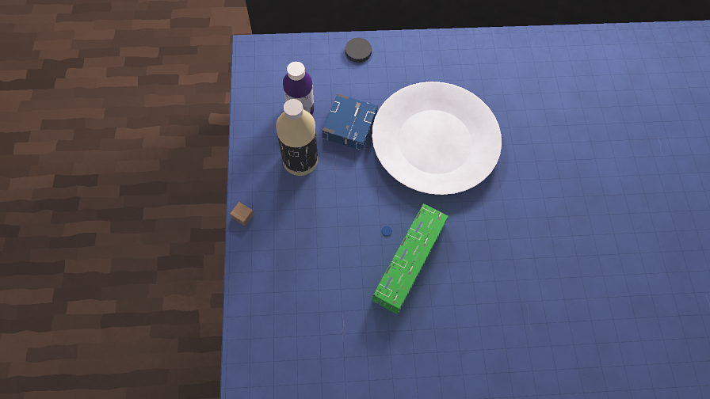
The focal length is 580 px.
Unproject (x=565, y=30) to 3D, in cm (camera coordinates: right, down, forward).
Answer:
(43.5, -35.0, 120.6)

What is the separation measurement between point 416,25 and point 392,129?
0.641 metres

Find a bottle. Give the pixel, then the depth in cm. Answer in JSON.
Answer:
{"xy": [297, 138], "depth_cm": 94.2}

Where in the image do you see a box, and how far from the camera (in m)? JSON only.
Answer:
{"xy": [410, 259], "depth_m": 0.957}

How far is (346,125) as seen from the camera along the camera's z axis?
106.9 centimetres

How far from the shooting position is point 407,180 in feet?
3.397

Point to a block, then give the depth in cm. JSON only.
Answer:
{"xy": [242, 214], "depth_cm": 100.4}

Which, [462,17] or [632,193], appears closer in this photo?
[632,193]

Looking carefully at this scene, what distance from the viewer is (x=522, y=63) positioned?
1.169m

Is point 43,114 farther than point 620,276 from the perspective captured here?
Yes

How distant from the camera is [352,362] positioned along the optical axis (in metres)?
0.926

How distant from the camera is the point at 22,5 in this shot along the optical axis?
208.9cm

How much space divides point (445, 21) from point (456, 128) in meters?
0.625

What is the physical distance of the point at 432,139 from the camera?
1089 mm

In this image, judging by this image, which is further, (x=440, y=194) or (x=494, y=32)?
(x=494, y=32)

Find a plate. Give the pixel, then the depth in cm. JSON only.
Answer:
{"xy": [437, 138], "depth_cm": 109.1}

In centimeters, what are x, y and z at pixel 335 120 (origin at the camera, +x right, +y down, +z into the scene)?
(-3.6, -14.5, 107.2)

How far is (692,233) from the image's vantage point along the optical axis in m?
1.029

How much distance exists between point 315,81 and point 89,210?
1004 millimetres

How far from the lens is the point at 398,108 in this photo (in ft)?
3.621

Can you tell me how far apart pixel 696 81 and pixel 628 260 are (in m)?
0.430
